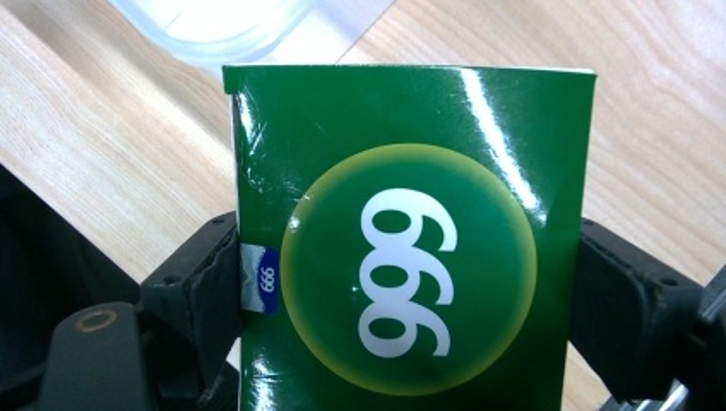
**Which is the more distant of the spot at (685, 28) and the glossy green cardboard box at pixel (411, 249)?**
spot at (685, 28)

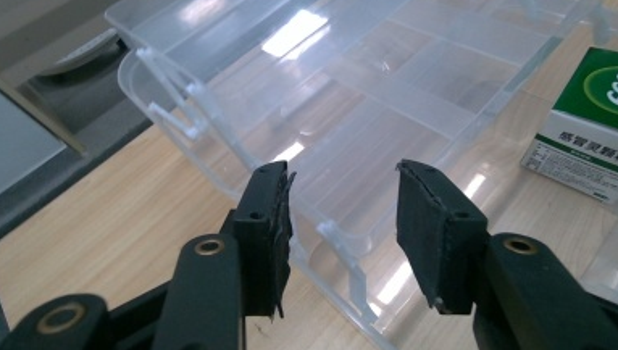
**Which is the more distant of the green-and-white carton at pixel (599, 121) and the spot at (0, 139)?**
spot at (0, 139)

